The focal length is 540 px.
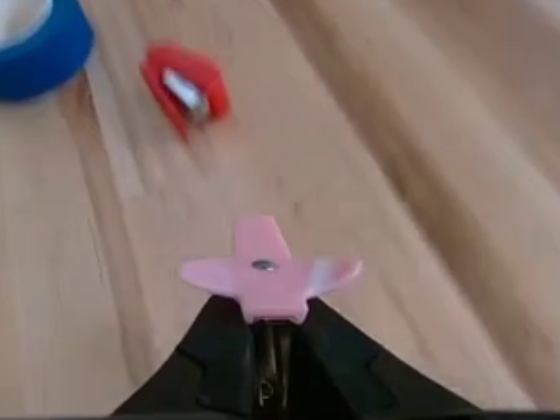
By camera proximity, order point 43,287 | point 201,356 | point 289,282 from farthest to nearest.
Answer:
point 43,287, point 289,282, point 201,356

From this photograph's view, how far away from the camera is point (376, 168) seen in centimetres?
18.6

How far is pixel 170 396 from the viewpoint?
6.0 centimetres

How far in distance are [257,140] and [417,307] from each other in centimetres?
8.2

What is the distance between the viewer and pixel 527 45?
0.681 ft

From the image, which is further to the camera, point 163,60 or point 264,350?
point 163,60

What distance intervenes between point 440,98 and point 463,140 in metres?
0.021

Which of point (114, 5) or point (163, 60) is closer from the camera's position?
point (163, 60)

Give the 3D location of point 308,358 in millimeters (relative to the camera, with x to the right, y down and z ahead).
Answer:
(4, 20, 74)

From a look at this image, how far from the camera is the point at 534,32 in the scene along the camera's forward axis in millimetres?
211

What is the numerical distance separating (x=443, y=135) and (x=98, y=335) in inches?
5.27

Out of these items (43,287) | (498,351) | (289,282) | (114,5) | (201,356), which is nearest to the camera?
(201,356)

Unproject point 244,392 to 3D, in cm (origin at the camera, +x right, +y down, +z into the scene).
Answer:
(-0.4, 2.2, 6.3)

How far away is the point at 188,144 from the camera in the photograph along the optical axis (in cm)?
20.2

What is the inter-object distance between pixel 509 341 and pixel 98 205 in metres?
0.141

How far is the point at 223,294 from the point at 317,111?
0.407 feet

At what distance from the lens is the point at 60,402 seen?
0.502 ft

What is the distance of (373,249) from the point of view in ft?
0.558

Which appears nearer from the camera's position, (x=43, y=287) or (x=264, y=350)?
(x=264, y=350)

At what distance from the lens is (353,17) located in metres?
0.228

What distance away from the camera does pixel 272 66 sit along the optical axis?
8.61 inches

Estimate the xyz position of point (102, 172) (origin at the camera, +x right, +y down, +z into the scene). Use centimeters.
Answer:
(-6.9, -1.5, 20.0)

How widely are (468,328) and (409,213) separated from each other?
4.0 cm
